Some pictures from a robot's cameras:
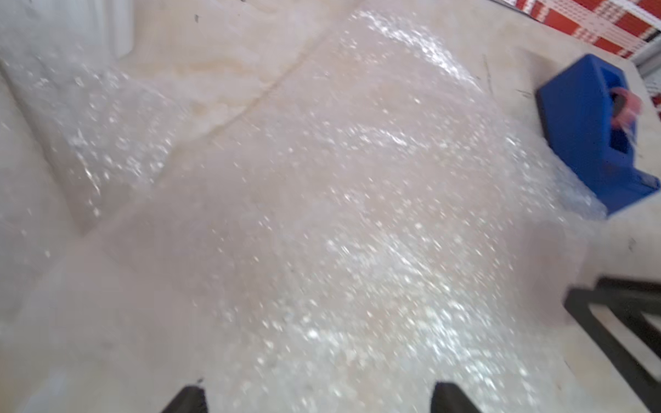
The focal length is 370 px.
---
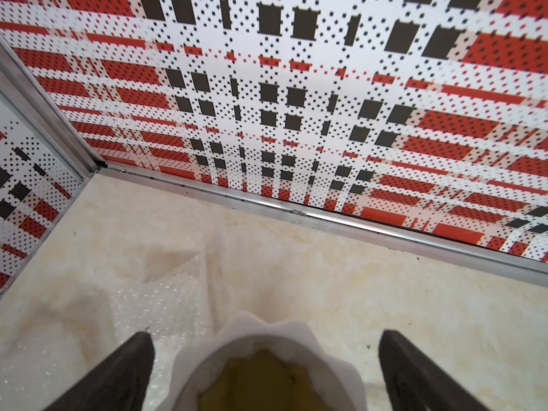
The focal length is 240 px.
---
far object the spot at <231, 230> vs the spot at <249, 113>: The spot at <231, 230>
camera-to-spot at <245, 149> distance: 35.3 cm
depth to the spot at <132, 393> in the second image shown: 8.4 cm
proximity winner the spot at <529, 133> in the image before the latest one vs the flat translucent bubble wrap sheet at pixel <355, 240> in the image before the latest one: The flat translucent bubble wrap sheet at pixel <355, 240> in the image before the latest one
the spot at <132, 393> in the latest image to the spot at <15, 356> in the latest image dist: 33.1 cm
